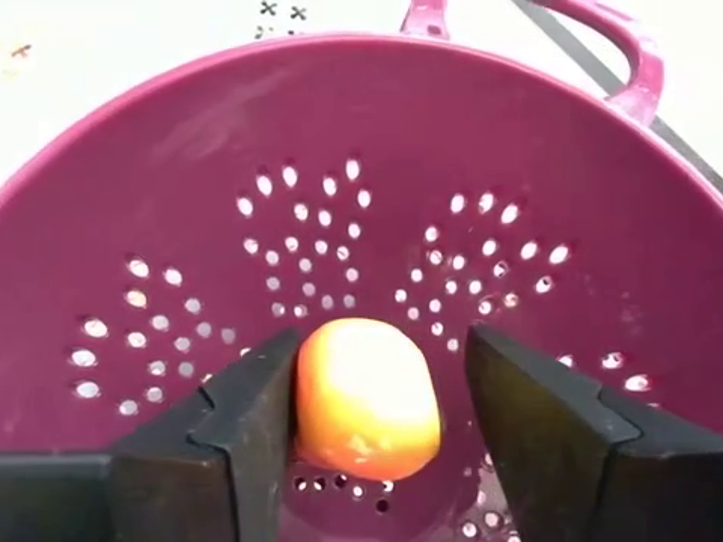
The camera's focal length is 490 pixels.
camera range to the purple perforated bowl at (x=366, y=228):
0.126m
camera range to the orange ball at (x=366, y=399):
0.091m
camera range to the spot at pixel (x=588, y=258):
0.112m
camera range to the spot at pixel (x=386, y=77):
0.099m
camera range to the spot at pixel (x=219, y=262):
0.118m
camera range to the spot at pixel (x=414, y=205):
0.122m
